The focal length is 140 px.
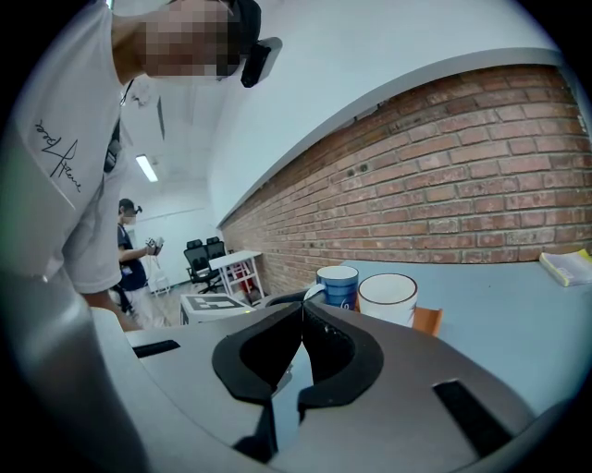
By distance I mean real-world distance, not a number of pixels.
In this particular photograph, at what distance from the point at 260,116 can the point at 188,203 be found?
156.44 inches

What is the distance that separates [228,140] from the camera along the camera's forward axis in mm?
1478

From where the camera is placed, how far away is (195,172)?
3259mm

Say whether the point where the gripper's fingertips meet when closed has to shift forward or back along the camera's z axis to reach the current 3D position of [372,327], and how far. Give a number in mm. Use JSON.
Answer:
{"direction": "back", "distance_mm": 39}

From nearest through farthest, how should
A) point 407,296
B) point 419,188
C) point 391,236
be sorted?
point 407,296 < point 419,188 < point 391,236

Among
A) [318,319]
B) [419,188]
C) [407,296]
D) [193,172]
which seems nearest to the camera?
[318,319]

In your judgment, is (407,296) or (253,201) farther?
(253,201)

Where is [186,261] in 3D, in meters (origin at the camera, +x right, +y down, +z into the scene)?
(-3.304, 0.777, 3.292)

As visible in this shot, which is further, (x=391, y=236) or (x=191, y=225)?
(x=191, y=225)

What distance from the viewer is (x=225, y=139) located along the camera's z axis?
1.57m

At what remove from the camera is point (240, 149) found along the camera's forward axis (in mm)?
1207

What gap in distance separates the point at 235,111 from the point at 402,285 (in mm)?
1970

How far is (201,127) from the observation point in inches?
72.57

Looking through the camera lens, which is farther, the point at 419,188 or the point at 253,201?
the point at 253,201

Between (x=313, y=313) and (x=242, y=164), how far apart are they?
58.22 inches

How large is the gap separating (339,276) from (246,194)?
1.38 m

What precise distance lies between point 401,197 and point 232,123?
1856mm

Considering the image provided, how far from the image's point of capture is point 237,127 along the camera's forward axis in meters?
1.19

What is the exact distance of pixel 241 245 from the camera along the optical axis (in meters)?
2.37

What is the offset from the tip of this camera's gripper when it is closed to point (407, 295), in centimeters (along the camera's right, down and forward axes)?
(13.7, 2.2, 3.4)

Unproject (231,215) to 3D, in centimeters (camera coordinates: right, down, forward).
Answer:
(-133.4, -36.4, 247.7)

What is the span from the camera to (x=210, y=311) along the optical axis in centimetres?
9.6

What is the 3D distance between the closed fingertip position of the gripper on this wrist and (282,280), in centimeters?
139.6

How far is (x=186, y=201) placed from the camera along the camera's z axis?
132.18 inches

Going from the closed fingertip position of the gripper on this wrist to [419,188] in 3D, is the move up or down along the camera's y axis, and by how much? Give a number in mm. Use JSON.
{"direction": "up", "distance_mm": 224}

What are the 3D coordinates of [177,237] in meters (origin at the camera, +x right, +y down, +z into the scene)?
(-3.523, 0.087, 3.173)

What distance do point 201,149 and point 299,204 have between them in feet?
10.44
